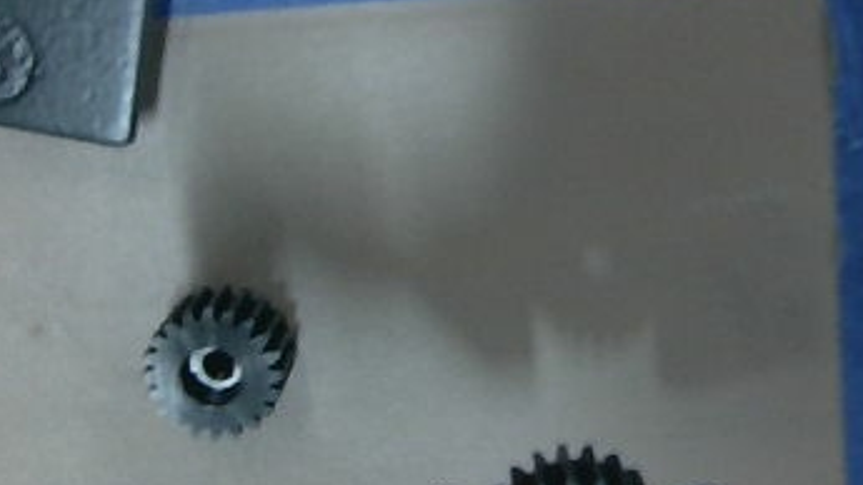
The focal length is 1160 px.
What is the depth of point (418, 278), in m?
0.186
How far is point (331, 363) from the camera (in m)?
0.189
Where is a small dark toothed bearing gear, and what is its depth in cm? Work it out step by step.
Location: (221, 353)
Edges: (180, 421), (260, 301)
Size in pixels = √((260 − 180)² + (421 − 301)²) = 144 px
Real size ≈ 2.2 cm
Distance = focal length × real size ÷ size in pixels = 1160 × 2.2 ÷ 144 = 17.7 cm
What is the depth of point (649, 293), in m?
0.186
